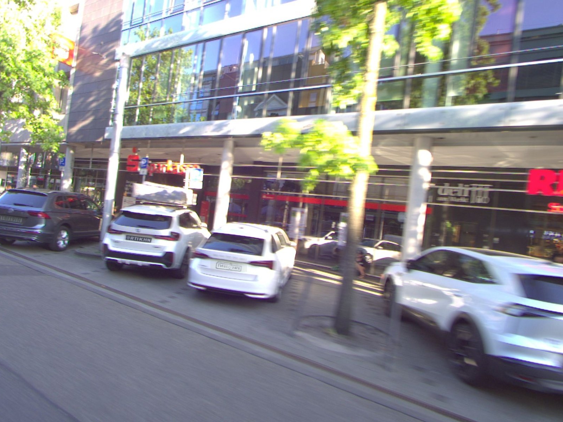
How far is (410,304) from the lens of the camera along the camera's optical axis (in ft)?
20.0

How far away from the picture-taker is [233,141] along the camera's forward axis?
481 inches

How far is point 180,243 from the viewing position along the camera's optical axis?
768 cm

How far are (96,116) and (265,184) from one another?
8449 millimetres

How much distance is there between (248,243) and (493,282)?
3.82 metres

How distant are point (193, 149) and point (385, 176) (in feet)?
24.7

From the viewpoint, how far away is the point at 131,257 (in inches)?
285

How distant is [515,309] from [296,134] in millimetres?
3263

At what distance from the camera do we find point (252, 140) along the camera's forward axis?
11.6 m

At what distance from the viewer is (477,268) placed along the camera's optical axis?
477 cm

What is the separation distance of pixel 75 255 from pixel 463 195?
38.5 ft

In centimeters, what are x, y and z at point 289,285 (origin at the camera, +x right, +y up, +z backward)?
(19, -184, -890)

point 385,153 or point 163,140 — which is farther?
point 163,140

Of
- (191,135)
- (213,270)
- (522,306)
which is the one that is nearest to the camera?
(522,306)

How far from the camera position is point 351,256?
5.57m

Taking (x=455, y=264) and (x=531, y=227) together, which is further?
(x=531, y=227)

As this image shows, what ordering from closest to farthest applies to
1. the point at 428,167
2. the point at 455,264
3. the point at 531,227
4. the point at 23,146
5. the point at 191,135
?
1. the point at 455,264
2. the point at 428,167
3. the point at 531,227
4. the point at 191,135
5. the point at 23,146

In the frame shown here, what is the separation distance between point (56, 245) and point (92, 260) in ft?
4.33

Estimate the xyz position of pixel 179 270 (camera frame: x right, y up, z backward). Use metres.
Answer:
(-2.35, -1.32, -7.82)

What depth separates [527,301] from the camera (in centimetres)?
386

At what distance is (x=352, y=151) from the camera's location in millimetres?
5092

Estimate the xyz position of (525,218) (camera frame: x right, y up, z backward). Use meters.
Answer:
(7.04, -0.23, -10.44)

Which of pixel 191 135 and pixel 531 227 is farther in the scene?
pixel 191 135
